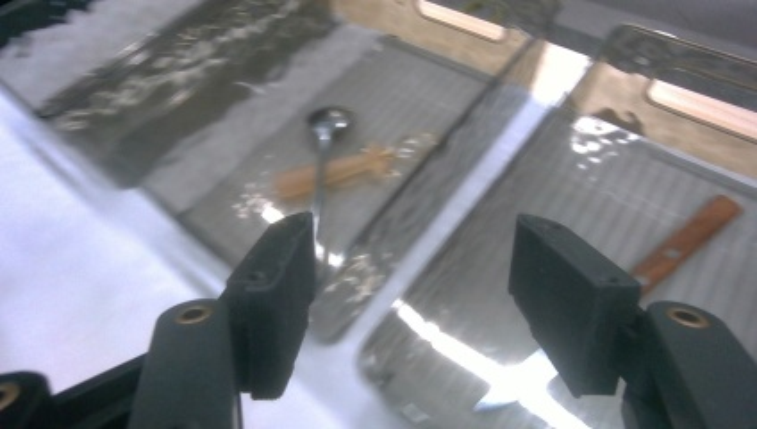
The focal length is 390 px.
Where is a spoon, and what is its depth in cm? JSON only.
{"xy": [325, 122], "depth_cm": 29.6}
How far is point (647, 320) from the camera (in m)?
0.066
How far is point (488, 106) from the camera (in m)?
0.232
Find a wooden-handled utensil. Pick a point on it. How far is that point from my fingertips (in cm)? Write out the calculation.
Where the fingertips would meet: at (408, 237), depth ≈ 11.2 cm
Wooden-handled utensil: at (688, 236), depth ≈ 23.6 cm
Ahead = object depth - fingertip depth = 23.6 - 11.2 = 12.4 cm
Right of the fingertips ≈ 18.1 cm
Down from the fingertips ≈ 0.7 cm
Distance = √(ahead² + right² + down²) = √(12.4² + 18.1² + 0.7²) = 22.0 cm
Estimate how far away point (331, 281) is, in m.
0.170
